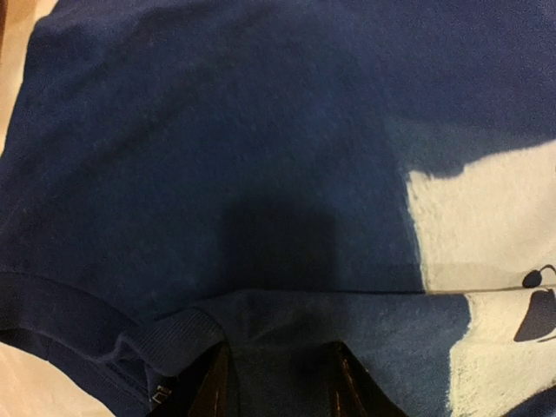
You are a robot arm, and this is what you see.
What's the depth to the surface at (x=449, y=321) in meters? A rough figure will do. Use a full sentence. From the viewpoint of this photo, the surface at (x=449, y=321) is 0.09 m away.
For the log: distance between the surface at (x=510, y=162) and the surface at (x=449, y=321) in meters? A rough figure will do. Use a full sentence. From the surface at (x=510, y=162) to the surface at (x=449, y=321) it is 0.07 m.
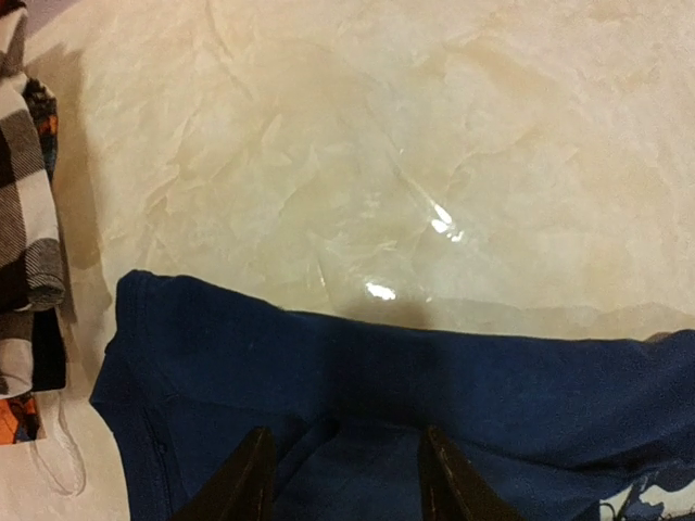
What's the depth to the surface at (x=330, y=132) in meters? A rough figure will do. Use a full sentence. From the viewpoint of this photo, the surface at (x=330, y=132) is 0.16 m away.
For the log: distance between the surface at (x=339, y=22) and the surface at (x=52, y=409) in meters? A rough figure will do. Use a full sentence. From the surface at (x=339, y=22) to the surface at (x=52, y=409) it is 0.27 m.
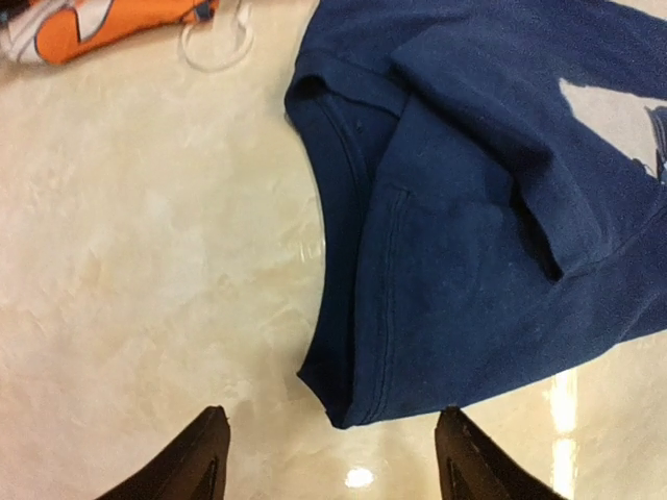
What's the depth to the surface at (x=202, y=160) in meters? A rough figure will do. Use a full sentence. From the viewpoint of this photo, the surface at (x=202, y=160) is 0.17 m away.
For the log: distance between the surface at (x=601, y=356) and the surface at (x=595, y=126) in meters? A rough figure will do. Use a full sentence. From the surface at (x=601, y=356) to the surface at (x=595, y=126) it is 0.15 m.
